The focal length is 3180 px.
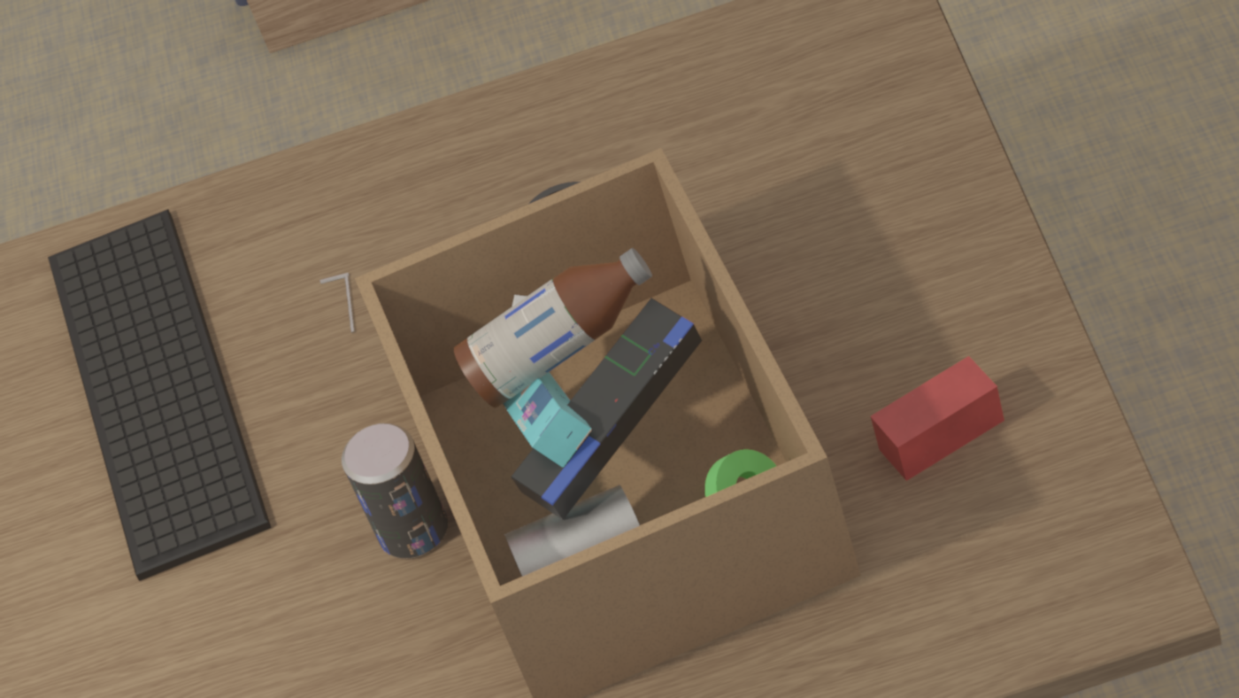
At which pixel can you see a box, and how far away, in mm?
(612,405), 2722 mm

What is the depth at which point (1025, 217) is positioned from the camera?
295.2 cm

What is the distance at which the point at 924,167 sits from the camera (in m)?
3.019

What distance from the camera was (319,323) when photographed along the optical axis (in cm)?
306.6

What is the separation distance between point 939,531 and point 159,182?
1.740 metres

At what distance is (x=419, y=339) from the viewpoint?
9.587 feet

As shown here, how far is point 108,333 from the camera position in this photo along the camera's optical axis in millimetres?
3097

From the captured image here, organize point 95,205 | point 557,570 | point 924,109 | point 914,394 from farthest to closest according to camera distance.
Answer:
1. point 95,205
2. point 924,109
3. point 914,394
4. point 557,570

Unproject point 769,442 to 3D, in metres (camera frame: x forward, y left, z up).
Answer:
(2.848, -0.134, -0.084)

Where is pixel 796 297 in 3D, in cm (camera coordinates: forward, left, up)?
(295.3, -16.4, 4.8)

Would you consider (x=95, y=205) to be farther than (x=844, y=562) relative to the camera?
Yes

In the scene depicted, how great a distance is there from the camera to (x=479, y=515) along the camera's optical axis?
9.416ft

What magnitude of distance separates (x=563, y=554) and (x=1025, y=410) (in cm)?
43.5

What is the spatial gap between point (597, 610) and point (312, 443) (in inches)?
17.33

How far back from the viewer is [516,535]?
2.731 meters

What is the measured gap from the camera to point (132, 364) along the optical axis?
3.064 metres

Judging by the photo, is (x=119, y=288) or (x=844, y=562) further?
(x=119, y=288)

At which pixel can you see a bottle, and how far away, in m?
(548,327), 2.734 m

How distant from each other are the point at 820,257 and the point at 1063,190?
939 millimetres
